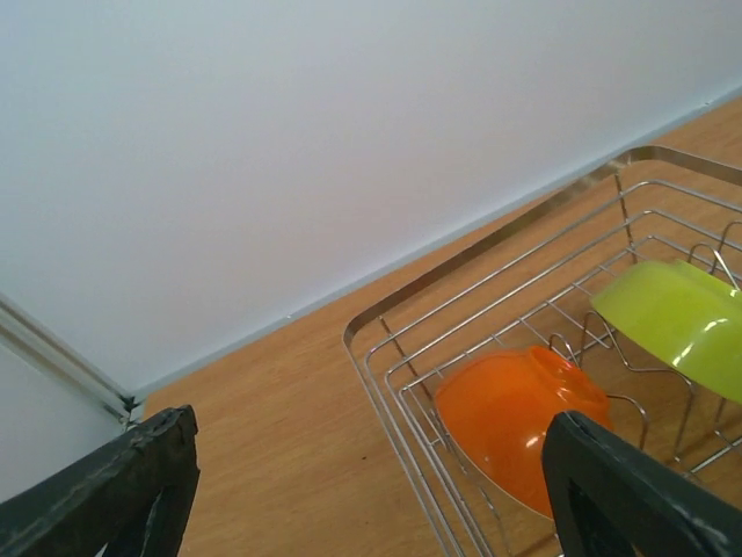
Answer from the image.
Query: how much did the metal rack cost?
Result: i can't tell the price of the rack from a photo.
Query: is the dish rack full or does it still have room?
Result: still has room
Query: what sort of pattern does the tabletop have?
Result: it has a wood grain pattern.
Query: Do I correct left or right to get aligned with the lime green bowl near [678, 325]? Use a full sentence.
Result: Aligning the TCP with the lime green bowl near [678, 325] requires a shift to the right.
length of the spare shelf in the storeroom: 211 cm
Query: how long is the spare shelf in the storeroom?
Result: the spare shelf is 211 cm long.
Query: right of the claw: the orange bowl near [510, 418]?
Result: Yes.
